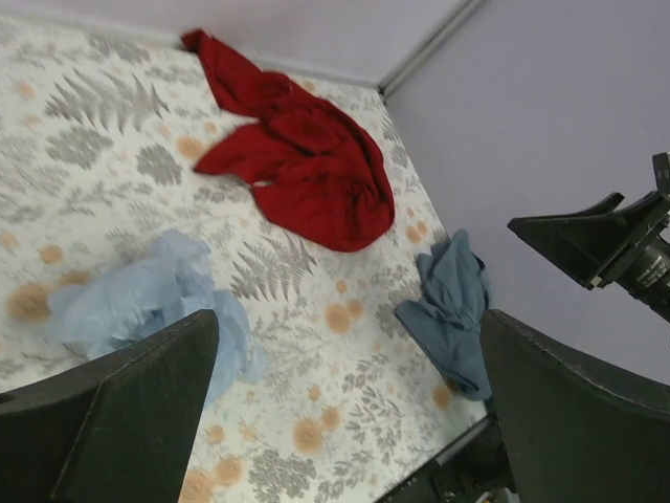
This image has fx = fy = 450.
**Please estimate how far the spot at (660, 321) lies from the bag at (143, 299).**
80.0 centimetres

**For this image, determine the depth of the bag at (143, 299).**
39.1 centimetres

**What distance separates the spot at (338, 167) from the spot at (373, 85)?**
40.5 centimetres

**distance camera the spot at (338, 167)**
73.8 centimetres

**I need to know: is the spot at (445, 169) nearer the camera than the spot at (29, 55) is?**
no

